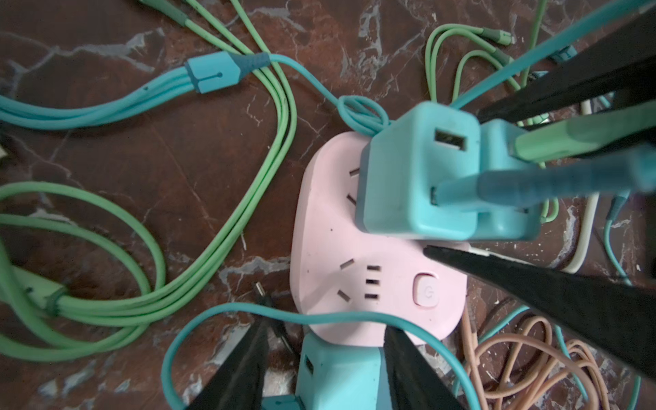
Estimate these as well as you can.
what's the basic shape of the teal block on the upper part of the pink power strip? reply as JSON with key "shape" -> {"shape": "cube"}
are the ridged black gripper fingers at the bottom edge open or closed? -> open, fingers apart
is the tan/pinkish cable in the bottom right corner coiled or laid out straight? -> loosely coiled
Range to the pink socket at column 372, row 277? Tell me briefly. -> Around 11.2 centimetres.
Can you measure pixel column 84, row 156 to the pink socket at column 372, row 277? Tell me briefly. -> ~14.4 centimetres
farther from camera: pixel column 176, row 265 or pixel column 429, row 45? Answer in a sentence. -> Pixel column 429, row 45 is more distant.
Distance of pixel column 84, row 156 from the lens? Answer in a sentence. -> It's 10.6 centimetres away.
